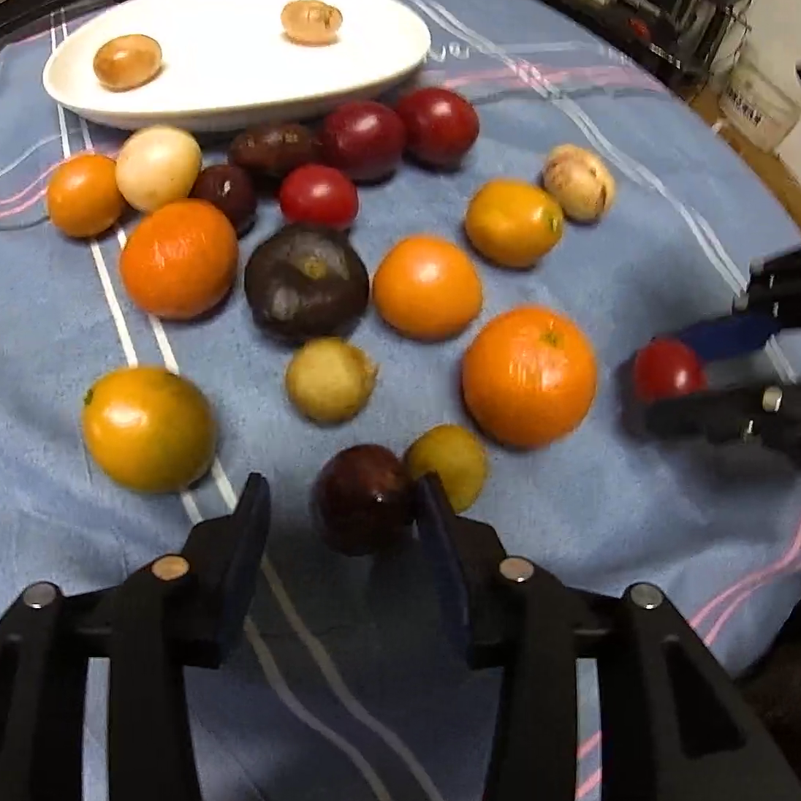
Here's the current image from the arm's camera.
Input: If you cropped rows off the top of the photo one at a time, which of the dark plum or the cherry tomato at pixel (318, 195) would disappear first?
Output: the cherry tomato
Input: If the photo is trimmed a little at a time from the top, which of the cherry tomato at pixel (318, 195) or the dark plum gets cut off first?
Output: the cherry tomato
